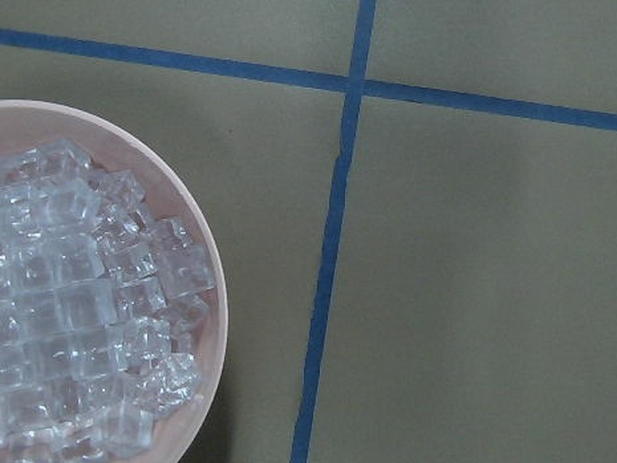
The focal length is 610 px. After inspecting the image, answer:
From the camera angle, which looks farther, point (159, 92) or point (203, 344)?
point (159, 92)

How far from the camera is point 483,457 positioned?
1.187 ft

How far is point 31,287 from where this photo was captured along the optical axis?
31.7 cm

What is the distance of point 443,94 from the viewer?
379mm

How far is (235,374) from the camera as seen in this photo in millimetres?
368

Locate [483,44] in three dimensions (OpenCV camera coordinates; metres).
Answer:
(0.108, -0.115, 0.381)

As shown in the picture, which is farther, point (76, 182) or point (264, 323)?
point (264, 323)

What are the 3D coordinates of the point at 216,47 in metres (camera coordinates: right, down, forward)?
(-0.057, -0.115, 0.383)

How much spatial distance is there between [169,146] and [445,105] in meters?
0.17

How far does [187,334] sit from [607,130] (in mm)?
277

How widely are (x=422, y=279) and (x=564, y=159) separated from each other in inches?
4.46

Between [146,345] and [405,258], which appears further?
[405,258]

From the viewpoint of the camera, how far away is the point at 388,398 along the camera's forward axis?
365mm

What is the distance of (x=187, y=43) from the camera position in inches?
15.12

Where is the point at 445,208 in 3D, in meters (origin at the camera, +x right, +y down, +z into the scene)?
(0.083, -0.014, 0.373)

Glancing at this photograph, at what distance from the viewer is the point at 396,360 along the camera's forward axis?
14.45 inches

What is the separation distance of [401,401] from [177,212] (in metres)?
0.17

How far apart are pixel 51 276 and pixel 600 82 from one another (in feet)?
1.11

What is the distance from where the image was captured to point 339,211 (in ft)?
1.23

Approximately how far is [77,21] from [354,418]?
0.30 m

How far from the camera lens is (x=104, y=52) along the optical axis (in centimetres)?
38.4
